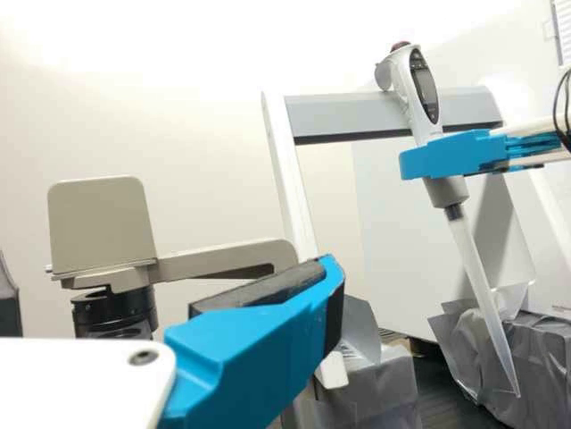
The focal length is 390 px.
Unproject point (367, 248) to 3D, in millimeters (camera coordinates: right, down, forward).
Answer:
(151, 62, 724)

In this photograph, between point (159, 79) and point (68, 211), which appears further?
point (159, 79)

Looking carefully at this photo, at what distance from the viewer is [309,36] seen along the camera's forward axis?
118.3cm

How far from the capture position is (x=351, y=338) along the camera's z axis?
1.066 feet

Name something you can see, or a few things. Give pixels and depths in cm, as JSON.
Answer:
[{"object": "pipette", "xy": [448, 190], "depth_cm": 35.7}]

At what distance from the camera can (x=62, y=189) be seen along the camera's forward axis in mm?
286

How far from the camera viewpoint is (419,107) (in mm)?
400

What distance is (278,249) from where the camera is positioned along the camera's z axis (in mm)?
336

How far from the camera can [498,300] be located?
18.89 inches

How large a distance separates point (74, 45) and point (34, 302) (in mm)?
659

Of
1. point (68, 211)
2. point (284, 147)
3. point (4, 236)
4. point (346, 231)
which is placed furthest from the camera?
point (346, 231)

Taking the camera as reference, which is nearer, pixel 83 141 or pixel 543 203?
pixel 543 203

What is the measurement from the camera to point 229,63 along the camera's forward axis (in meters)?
1.119

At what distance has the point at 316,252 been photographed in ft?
1.140

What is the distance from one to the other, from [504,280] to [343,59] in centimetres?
90.0

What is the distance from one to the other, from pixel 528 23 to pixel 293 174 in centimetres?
33.3

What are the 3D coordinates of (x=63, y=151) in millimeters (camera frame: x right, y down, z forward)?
(-560, -160, 995)

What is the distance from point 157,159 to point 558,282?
3.040 ft
